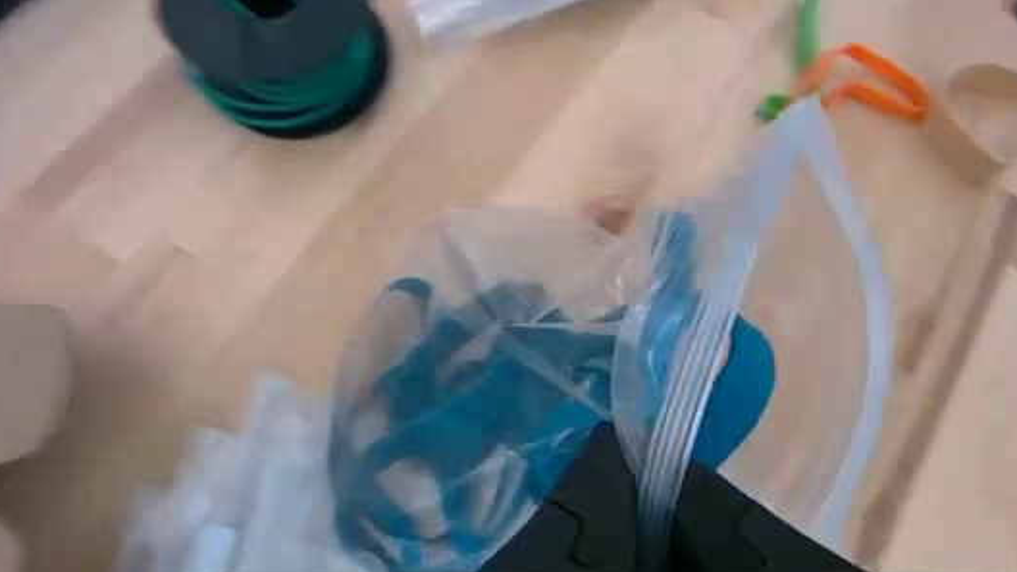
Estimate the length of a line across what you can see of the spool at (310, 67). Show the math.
True span ≈ 6.7 cm
Endpoints: (185, 67), (388, 67)
Apparent span = 388 − 185 = 203 px
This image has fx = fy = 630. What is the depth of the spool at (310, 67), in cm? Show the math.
Depth = focal length × true span / apparent span = 630 × 6.7 / 203 = 20.8 cm
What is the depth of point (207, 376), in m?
0.199
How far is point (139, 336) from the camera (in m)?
0.201
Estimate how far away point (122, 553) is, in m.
0.182
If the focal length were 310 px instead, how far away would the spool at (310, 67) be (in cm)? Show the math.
Depth = focal length × true span / apparent span = 310 × 6.7 / 203 = 10.2 cm
